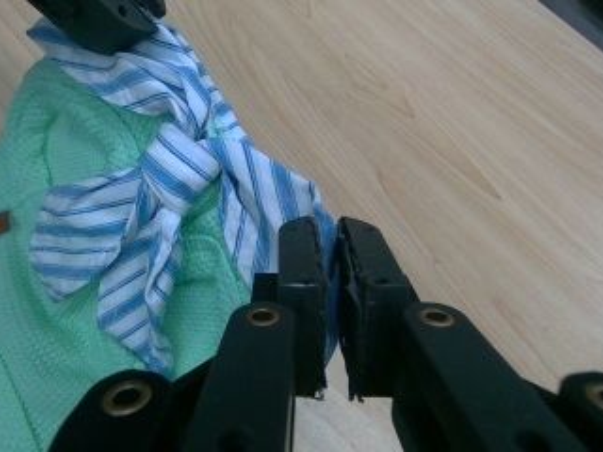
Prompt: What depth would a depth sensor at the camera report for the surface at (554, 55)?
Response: around 30.9 centimeters

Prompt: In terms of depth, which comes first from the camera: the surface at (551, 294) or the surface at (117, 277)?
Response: the surface at (117, 277)

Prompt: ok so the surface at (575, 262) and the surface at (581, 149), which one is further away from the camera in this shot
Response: the surface at (581, 149)

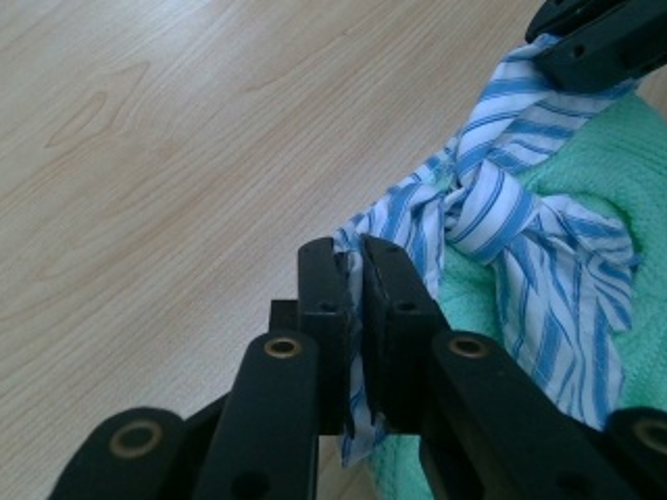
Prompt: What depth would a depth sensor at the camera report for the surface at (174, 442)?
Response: around 5.5 centimeters

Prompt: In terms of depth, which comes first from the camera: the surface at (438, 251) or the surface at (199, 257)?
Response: the surface at (438, 251)

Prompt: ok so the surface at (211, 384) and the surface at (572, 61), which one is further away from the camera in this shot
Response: the surface at (211, 384)

